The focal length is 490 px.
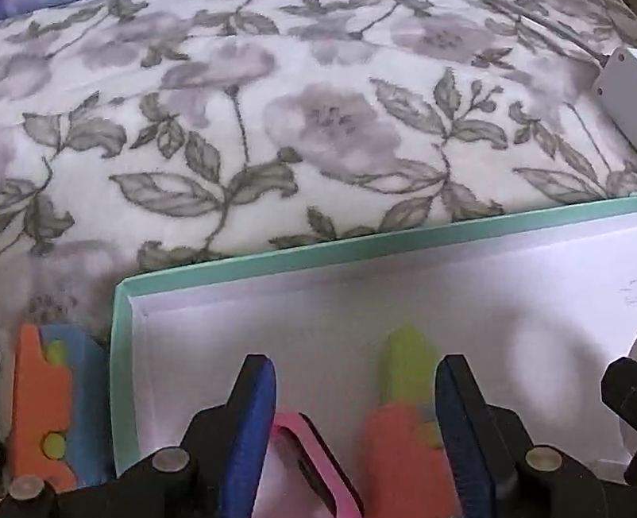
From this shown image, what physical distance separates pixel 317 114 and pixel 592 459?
22.2cm

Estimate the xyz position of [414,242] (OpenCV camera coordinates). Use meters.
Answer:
(0.039, -0.007, 0.199)

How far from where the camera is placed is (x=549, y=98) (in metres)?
0.283

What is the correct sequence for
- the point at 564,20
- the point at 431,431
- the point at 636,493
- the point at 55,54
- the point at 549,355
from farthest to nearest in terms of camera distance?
the point at 564,20 → the point at 55,54 → the point at 549,355 → the point at 431,431 → the point at 636,493

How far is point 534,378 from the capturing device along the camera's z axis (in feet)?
0.635

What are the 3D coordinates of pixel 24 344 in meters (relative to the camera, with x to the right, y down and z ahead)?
(-0.120, 0.035, 0.170)

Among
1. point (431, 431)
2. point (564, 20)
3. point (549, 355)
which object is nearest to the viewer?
point (431, 431)

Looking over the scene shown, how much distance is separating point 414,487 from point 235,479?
9.5 centimetres

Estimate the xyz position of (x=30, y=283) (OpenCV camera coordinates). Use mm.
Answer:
(-136, 12, 201)

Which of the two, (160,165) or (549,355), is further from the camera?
(160,165)

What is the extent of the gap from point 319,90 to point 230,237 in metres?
0.107

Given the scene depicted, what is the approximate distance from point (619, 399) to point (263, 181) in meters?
0.184

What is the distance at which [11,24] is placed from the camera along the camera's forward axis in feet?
0.986

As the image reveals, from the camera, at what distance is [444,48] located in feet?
0.980

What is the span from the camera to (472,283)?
0.703 ft

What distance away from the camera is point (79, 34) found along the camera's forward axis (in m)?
0.291

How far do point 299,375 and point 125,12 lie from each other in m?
0.286

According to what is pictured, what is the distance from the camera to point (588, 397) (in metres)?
0.189

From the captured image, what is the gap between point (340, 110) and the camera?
10.36 inches

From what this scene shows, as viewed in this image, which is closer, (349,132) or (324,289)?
(324,289)

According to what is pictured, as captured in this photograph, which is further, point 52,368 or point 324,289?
point 324,289

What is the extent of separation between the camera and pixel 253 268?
189 mm

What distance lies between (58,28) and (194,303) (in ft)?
0.833
